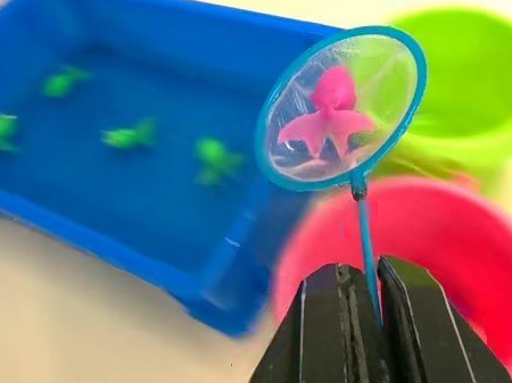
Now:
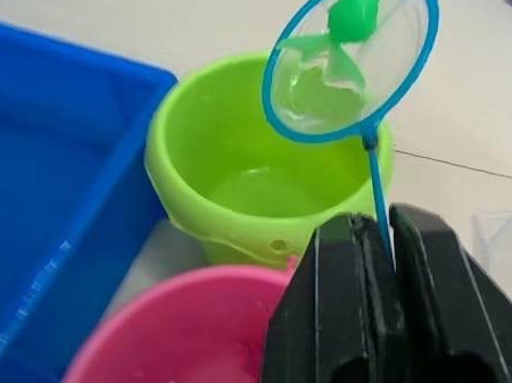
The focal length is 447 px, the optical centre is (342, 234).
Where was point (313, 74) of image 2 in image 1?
moved
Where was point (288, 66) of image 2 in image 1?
moved
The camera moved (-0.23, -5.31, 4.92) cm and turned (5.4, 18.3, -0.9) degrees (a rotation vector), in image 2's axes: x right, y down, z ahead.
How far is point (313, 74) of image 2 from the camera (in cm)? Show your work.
In image 1: it moved, so can't triangulate
Depth ~ 16.9 cm
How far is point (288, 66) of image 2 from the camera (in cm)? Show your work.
In image 1: it moved, so can't triangulate
Depth ~ 17.5 cm
